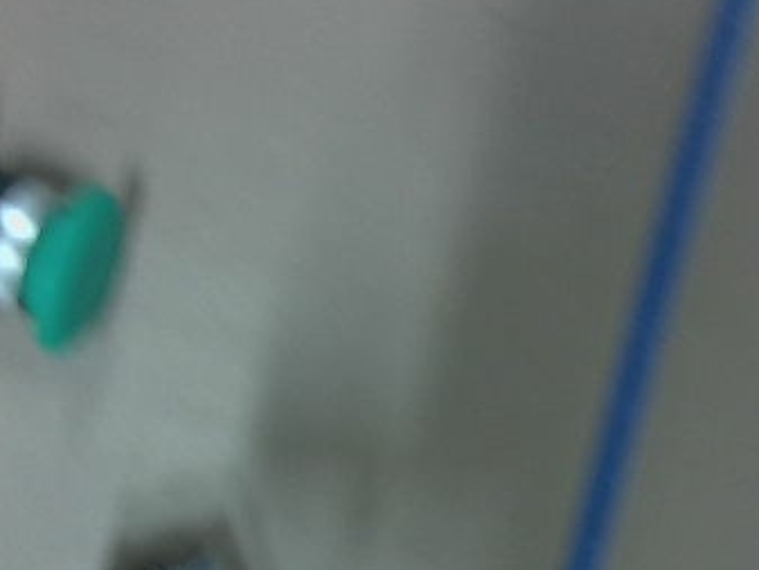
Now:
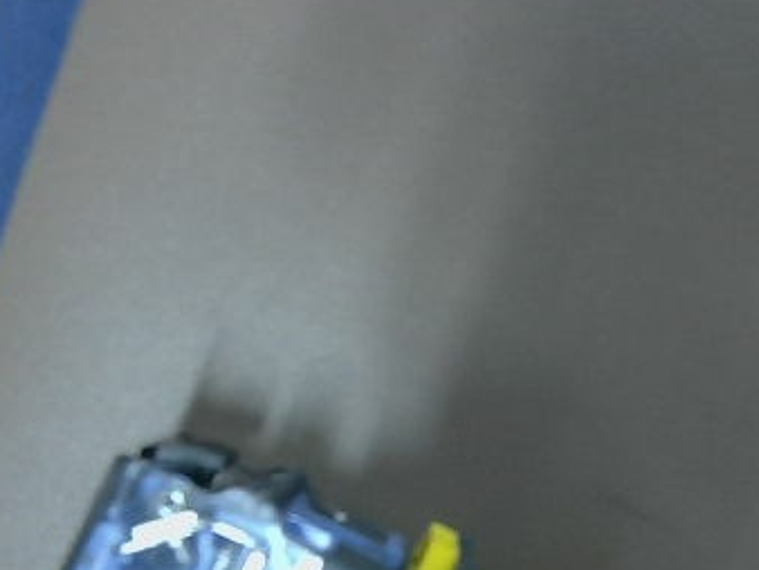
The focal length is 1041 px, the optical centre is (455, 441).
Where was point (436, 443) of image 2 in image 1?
out of view
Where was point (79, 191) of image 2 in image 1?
out of view
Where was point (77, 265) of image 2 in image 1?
out of view
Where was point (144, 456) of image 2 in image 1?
out of view
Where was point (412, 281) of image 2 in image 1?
out of view
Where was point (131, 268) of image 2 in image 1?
out of view
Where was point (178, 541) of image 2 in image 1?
out of view
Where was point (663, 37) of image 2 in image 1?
out of view
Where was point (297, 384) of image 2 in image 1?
out of view
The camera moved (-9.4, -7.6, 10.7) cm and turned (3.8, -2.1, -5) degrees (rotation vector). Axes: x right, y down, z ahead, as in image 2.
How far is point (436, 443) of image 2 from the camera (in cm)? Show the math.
In image 1: out of view, so can't triangulate
Depth by eye ≈ 14.2 cm
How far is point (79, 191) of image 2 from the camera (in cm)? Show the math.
In image 1: out of view, so can't triangulate
Depth by eye ≈ 13.5 cm
